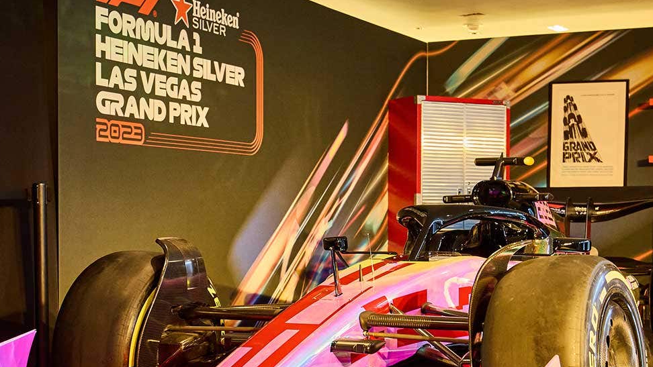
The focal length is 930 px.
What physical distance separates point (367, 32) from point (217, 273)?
3.32 metres

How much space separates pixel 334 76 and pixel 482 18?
6.11 feet

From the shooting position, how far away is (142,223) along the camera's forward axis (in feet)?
20.8

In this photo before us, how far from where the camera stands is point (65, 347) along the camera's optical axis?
3441 millimetres

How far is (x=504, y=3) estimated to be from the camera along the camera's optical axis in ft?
29.1

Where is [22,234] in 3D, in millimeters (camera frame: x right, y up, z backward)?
(-1758, -300, -5458)

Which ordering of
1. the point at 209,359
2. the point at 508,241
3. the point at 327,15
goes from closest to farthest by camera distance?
1. the point at 209,359
2. the point at 508,241
3. the point at 327,15

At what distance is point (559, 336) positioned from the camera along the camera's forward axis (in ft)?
8.51

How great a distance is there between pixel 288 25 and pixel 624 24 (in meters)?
3.64

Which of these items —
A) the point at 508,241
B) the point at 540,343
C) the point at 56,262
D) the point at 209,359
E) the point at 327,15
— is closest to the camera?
the point at 540,343

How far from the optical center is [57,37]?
18.8 ft

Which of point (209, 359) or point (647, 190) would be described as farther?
point (647, 190)

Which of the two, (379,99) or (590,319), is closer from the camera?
(590,319)

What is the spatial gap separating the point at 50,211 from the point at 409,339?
3.31m

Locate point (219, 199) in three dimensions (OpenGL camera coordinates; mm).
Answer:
(-813, -127, -7129)

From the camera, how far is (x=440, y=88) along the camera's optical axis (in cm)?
1034

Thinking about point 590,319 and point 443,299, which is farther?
point 443,299

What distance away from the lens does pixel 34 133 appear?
218 inches

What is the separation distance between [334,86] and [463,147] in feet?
5.53

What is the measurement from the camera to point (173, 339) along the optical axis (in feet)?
11.2

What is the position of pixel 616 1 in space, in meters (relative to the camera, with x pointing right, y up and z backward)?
(2.72, 1.70, -8.77)

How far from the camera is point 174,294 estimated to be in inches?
140

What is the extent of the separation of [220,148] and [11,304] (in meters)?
2.23
